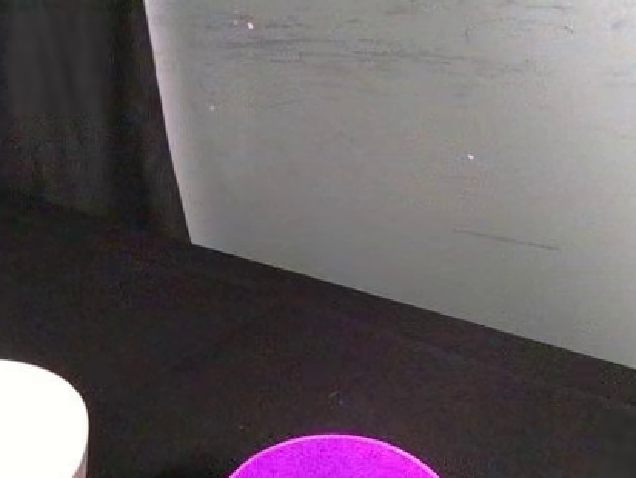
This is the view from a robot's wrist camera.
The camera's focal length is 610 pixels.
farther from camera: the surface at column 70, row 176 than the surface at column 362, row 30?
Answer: Yes.
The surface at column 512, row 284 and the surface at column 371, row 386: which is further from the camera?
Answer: The surface at column 512, row 284 is farther.
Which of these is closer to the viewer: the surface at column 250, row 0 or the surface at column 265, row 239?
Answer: The surface at column 250, row 0 is closer.
